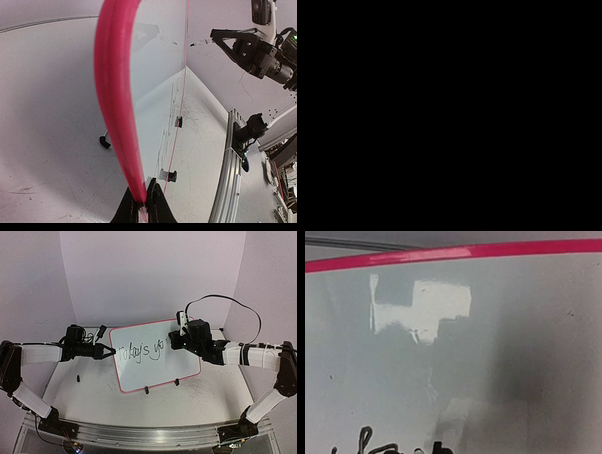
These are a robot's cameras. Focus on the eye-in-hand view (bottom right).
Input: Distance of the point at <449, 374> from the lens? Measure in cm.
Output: The depth is 14.3cm.
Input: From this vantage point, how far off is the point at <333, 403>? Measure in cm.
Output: Depth: 15.5cm.
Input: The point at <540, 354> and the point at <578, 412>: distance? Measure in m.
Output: Somewhere around 0.035m.
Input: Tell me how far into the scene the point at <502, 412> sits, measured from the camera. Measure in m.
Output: The depth is 0.145m.
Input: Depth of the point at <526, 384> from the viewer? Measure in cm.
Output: The depth is 14.0cm.
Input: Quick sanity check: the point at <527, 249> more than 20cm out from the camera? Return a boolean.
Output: False
